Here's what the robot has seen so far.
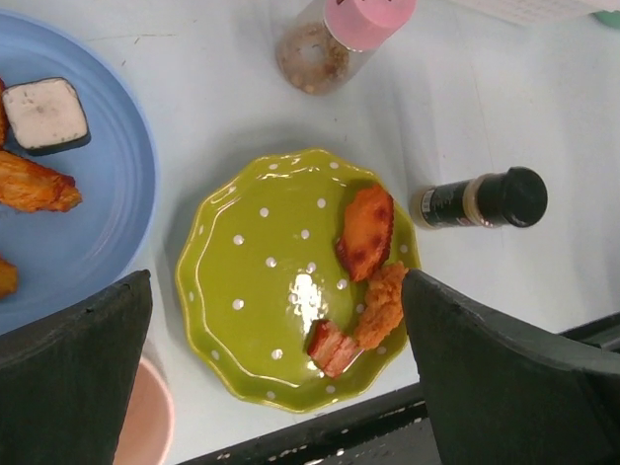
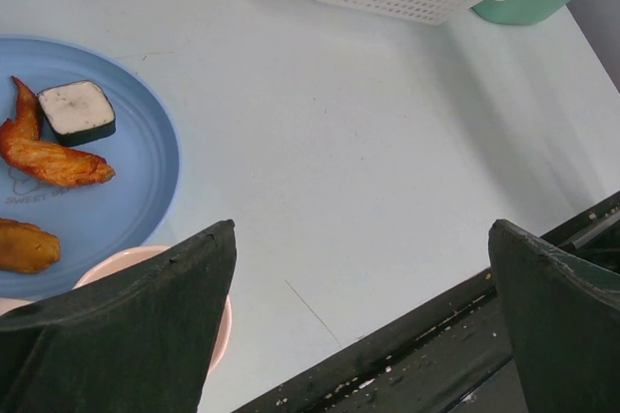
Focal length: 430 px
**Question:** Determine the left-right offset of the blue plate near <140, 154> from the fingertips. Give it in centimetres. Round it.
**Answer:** Estimate: 18 cm to the left.

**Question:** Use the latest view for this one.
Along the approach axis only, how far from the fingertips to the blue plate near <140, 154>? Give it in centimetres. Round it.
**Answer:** Around 15 cm to go.

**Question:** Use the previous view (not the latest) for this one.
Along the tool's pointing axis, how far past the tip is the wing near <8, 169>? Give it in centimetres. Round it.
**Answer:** Looks like 11 cm.

